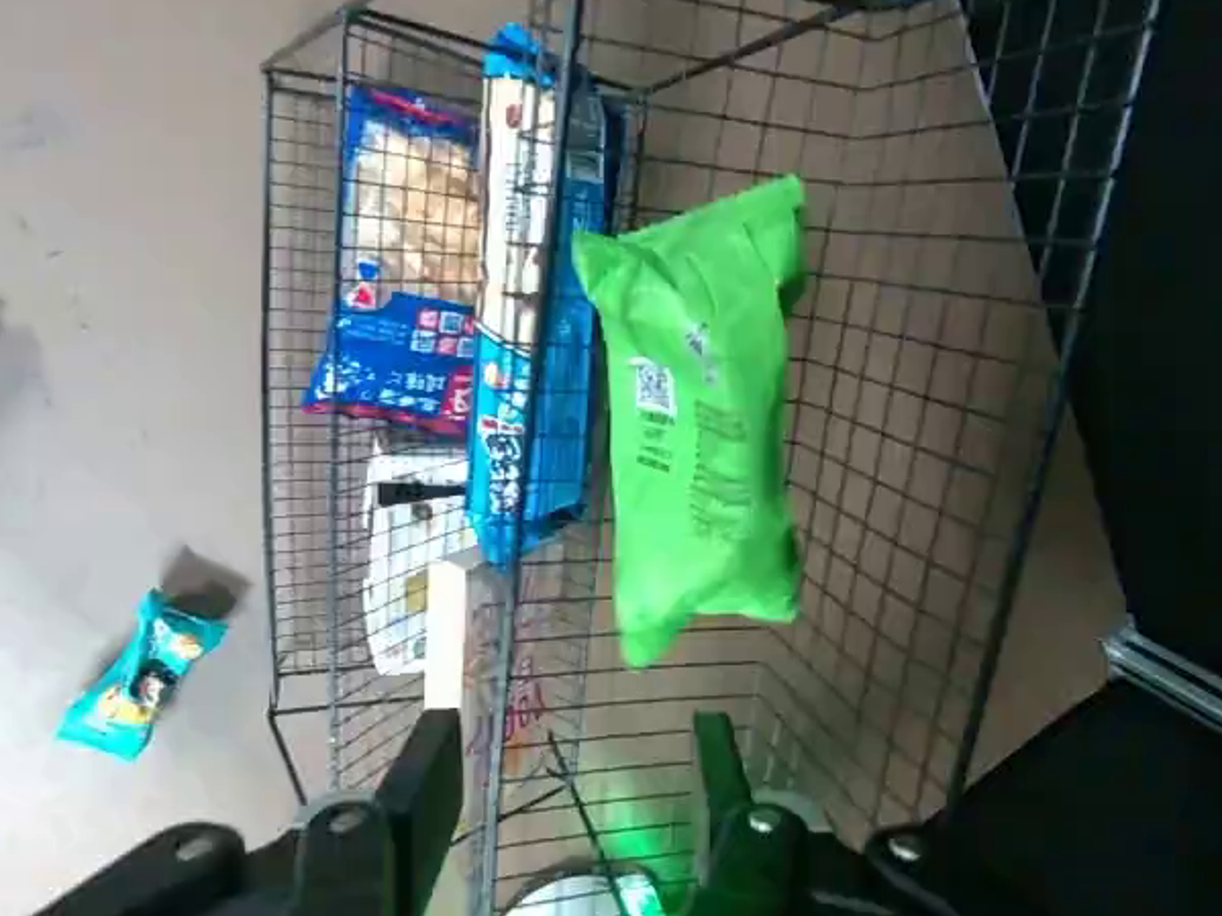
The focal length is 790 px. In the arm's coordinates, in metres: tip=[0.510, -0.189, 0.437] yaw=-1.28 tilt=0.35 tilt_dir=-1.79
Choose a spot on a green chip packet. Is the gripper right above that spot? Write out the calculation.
Green chip packet: at (694, 290)
Spot straight below the gripper: (427, 391)
Offset right in the image ≈ 0.040 m
Offset up in the image ≈ 0.083 m
Image right, in the arm's axes = (cos(yaw), sin(yaw)) = (cos(-1.28), sin(-1.28)) = (0.287, -0.958)
Image up, in the arm's axes = (-sin(yaw), cos(yaw)) = (0.958, 0.287)
Move = offset right × image right + offset up × image up = 0.040 × (0.287, -0.958) + 0.083 × (0.958, 0.287) = (0.091, -0.014) m
Target = tip + move = (0.510, -0.189) + (0.091, -0.014) = (0.601, -0.203) m
Distance to move = √(0.091² + (-0.014)²) = 0.092 m
Lined up (within 0.02 m)? 0.092 ≥ 0.02, so no
